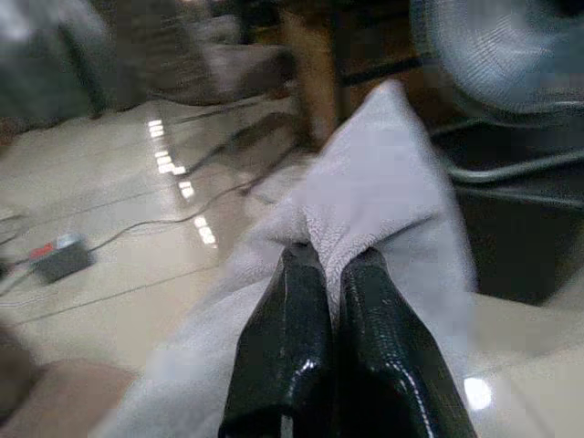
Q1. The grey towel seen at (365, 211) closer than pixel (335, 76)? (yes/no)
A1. Yes

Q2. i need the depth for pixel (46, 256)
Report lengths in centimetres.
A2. About 112.2 cm

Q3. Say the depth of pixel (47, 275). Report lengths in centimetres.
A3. About 115.2 cm

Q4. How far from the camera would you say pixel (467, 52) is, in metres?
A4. About 0.636 m

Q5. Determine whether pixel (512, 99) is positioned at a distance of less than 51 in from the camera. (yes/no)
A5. Yes

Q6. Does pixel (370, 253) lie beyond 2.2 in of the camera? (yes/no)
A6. Yes

